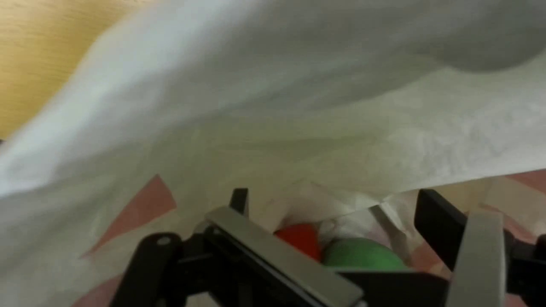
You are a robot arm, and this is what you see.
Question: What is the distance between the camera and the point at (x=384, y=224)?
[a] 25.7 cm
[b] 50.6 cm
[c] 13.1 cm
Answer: [a] 25.7 cm

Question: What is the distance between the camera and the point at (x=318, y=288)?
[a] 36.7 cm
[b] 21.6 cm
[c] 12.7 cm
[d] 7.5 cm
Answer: [d] 7.5 cm

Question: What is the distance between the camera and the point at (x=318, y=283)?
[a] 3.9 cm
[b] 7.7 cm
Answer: [b] 7.7 cm

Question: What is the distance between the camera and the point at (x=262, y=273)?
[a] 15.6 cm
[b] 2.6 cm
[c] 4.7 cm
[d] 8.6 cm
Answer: [d] 8.6 cm

